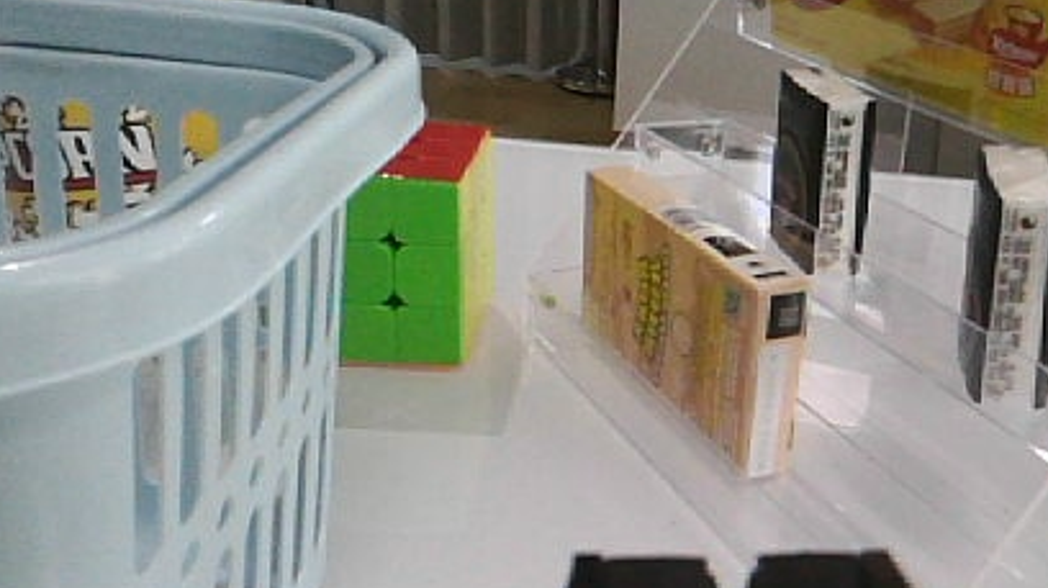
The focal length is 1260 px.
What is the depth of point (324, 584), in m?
0.43
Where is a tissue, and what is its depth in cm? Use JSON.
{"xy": [1015, 276], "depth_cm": 39.9}
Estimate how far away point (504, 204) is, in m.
0.78
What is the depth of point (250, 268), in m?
0.23
